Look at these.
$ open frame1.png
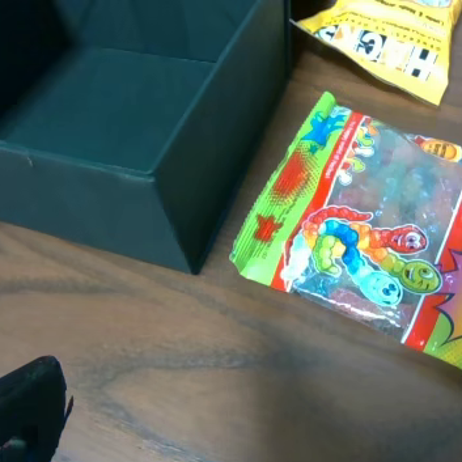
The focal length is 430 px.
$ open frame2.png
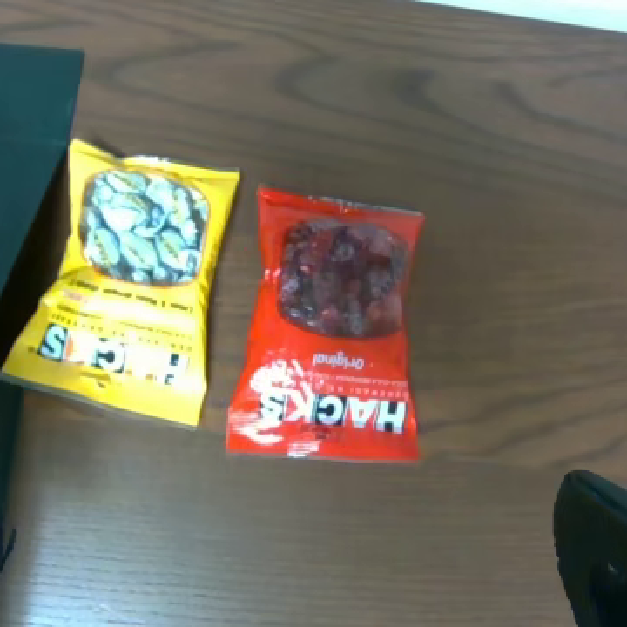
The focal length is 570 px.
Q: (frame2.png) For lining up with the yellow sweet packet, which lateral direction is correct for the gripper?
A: left
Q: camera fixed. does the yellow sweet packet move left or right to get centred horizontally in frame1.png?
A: left
